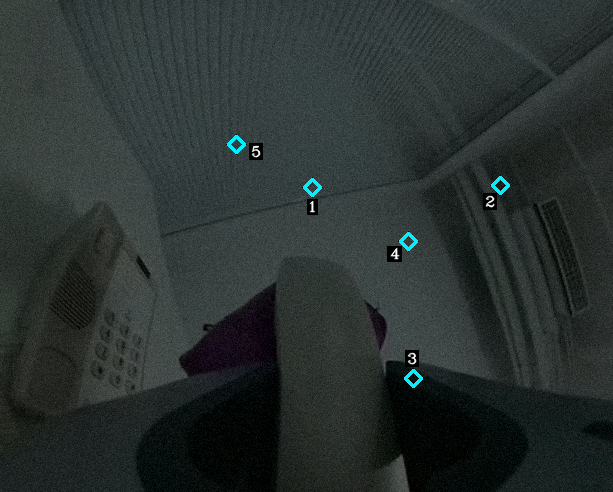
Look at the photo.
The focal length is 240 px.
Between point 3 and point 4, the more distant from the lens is point 4.
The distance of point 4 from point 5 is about 1.383m.
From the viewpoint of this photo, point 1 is 1.269m away.
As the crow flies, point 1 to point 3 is 1.263m.
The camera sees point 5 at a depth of 0.732m.
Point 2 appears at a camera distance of 1.713m.
